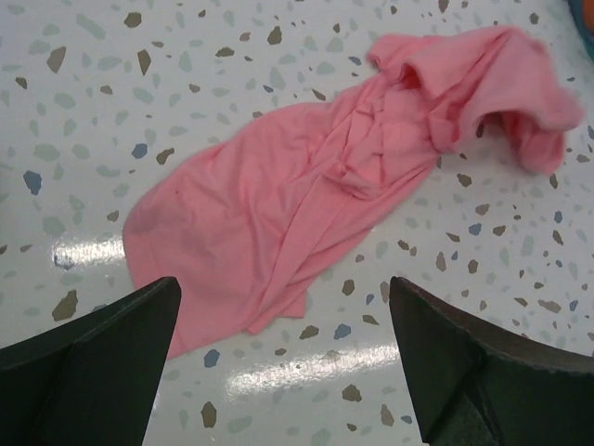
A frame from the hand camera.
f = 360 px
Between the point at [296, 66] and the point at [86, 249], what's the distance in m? approximately 0.271 metres
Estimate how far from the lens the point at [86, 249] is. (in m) approximately 0.303 metres
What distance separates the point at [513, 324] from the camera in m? approximately 0.389 metres
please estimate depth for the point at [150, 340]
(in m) approximately 0.119 metres
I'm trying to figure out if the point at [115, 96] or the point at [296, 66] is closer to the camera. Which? the point at [115, 96]
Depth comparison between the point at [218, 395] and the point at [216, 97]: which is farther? the point at [216, 97]
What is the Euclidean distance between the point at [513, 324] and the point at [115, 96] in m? approximately 0.465 metres
